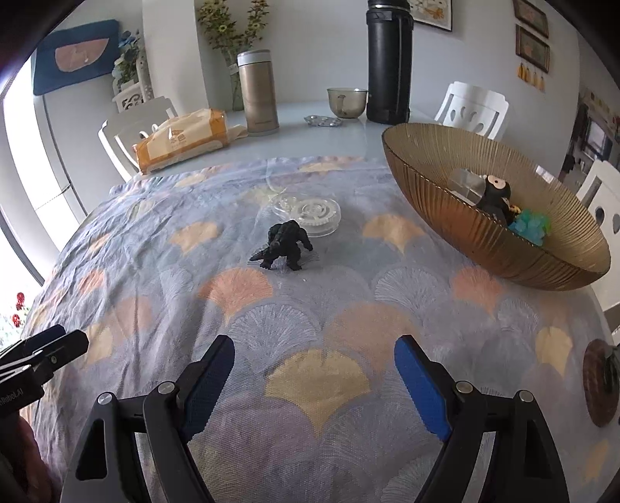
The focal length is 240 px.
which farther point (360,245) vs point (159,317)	Point (360,245).
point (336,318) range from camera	14.9 cm.
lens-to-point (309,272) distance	17.5 cm.
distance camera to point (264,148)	36.5 cm.
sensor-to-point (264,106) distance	38.9 cm.
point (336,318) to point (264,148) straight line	34.2 cm.
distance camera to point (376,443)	9.6 cm.
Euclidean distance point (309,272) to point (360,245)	4.9 cm.
